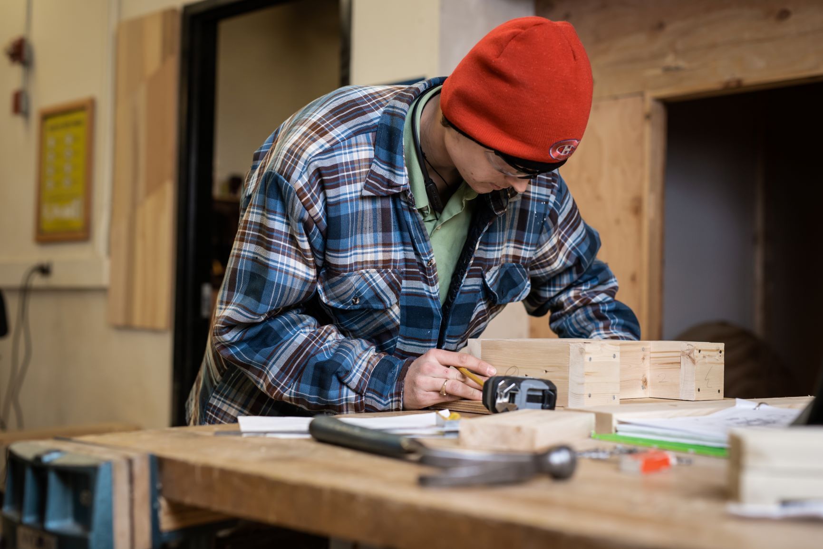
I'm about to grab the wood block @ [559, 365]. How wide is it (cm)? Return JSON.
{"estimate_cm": 11}
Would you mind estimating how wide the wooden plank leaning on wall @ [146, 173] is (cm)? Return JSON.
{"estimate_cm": 22}
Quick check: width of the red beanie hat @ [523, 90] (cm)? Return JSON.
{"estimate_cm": 24}
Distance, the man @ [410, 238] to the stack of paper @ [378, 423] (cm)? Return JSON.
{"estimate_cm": 55}
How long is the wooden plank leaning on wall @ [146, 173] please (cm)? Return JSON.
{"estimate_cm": 118}
